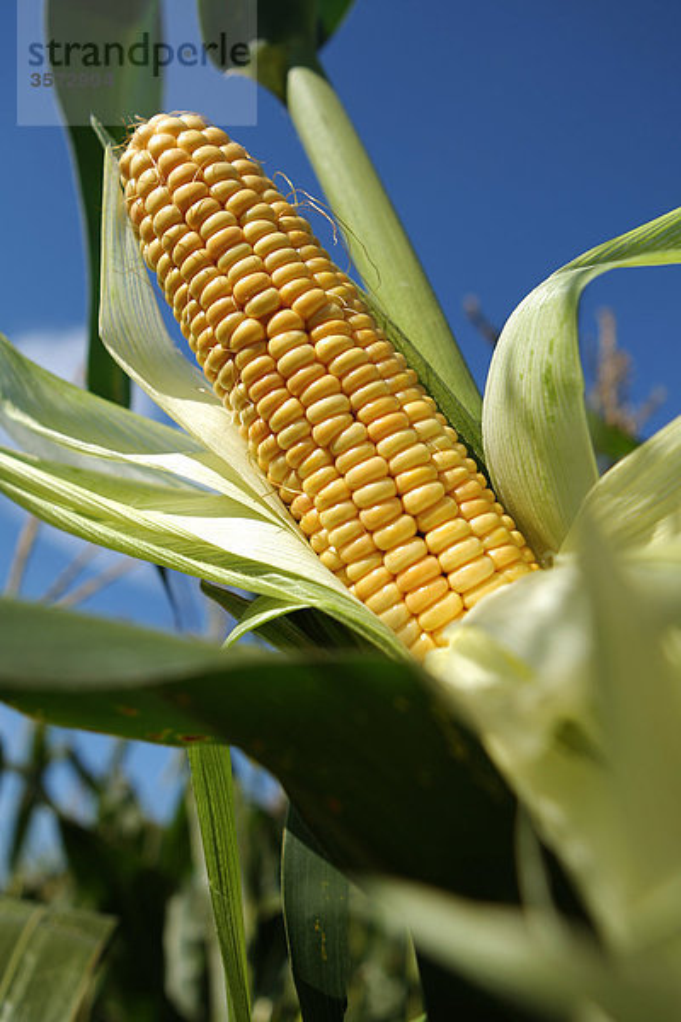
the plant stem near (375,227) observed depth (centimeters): 34.5
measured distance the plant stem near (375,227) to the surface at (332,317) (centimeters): 6.2
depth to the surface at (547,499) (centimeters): 26.9
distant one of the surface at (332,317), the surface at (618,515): surface at (332,317)
